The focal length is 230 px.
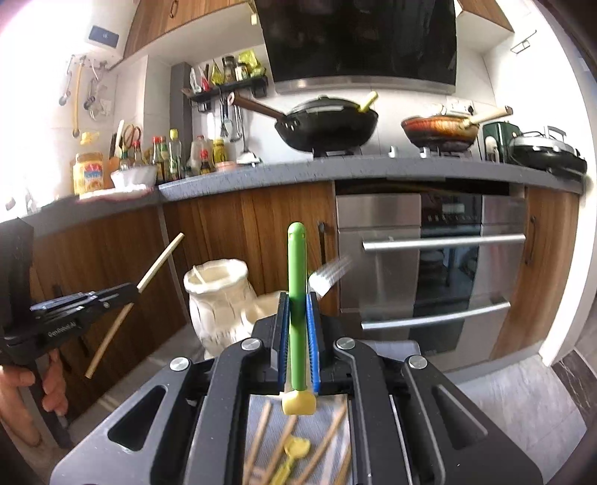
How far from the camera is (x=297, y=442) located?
6.98 inches

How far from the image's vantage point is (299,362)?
0.119 m

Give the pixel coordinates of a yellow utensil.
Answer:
[289,459]

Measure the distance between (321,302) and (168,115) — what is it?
3.810 feet

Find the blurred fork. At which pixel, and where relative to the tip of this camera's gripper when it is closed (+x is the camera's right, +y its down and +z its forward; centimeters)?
(330, 276), offset (3.7, -0.2, 11.9)

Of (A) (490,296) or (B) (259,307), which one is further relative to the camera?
(A) (490,296)

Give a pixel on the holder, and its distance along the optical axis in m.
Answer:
[220, 299], 0.243 m

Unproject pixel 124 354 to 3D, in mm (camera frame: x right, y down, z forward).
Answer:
(-402, 259, 380)

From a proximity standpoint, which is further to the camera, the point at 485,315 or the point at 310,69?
the point at 310,69

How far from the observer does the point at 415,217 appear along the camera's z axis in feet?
1.572

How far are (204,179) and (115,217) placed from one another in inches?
9.39

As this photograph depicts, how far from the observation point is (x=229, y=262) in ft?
1.009

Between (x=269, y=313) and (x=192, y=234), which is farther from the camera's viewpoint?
(x=192, y=234)

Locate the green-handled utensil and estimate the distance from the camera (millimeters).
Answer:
[297,284], 116 millimeters

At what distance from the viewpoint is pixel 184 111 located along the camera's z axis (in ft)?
3.098

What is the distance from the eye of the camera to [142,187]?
461mm

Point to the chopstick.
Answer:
(157,267)

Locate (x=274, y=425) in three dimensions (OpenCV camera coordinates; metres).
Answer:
(-0.024, 0.208, 0.204)

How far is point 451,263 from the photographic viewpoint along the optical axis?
0.494m

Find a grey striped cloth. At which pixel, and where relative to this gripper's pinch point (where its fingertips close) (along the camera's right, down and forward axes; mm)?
(328,422), offset (37, 166, 73)

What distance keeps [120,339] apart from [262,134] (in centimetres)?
101.1

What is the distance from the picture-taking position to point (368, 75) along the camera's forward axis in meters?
0.797

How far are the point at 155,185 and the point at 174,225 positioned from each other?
317mm
